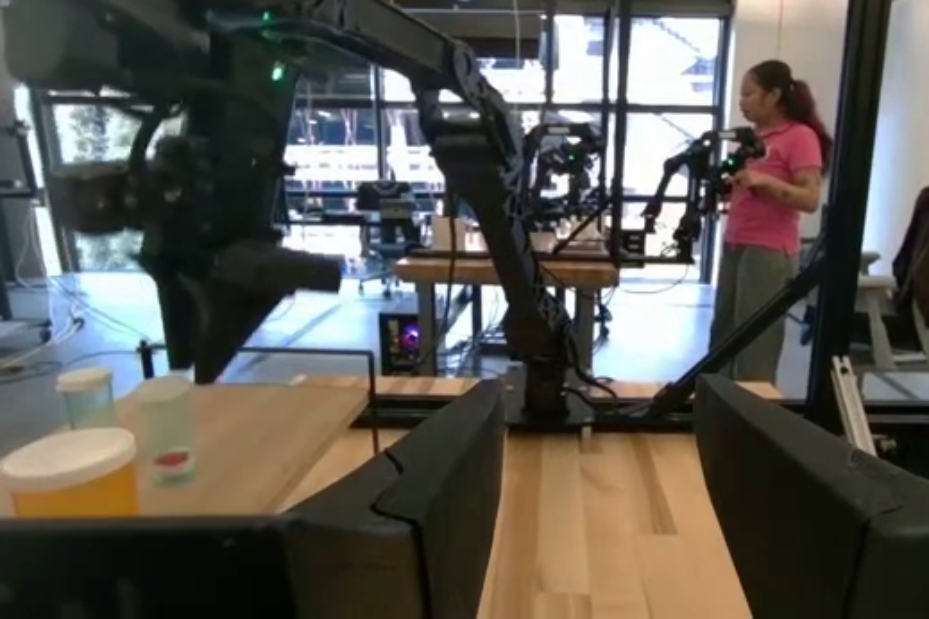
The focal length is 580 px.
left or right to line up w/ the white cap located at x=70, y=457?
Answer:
left
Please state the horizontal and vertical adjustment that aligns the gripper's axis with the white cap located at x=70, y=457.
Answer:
211 mm to the left, then 89 mm down
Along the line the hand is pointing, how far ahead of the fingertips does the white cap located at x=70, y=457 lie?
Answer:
108 mm
